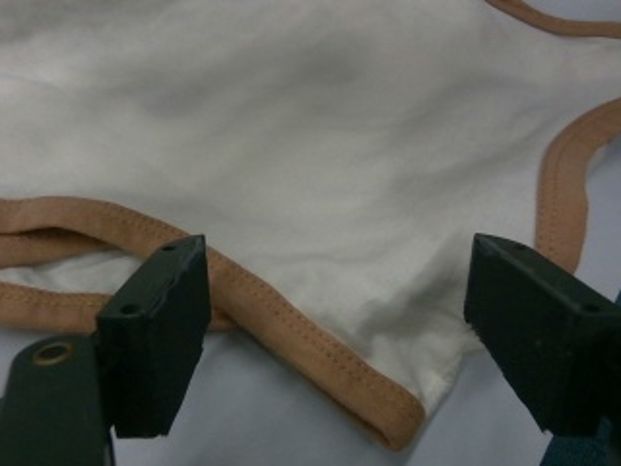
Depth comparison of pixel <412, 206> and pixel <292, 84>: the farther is pixel <292, 84>.
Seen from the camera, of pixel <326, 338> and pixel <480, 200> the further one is pixel <480, 200>.
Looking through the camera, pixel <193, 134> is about 153 millimetres away.
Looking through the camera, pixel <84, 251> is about 123 millimetres away.
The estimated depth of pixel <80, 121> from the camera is 151 millimetres.
